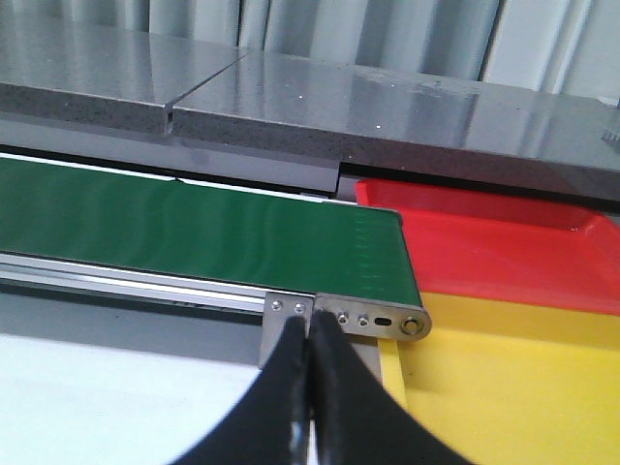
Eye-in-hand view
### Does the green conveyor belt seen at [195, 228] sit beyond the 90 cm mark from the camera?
no

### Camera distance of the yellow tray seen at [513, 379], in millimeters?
369

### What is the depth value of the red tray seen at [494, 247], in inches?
22.4

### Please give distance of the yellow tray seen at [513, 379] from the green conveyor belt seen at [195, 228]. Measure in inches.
10.8

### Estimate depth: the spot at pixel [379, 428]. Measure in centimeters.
6.8

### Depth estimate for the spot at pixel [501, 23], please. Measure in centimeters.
109.3

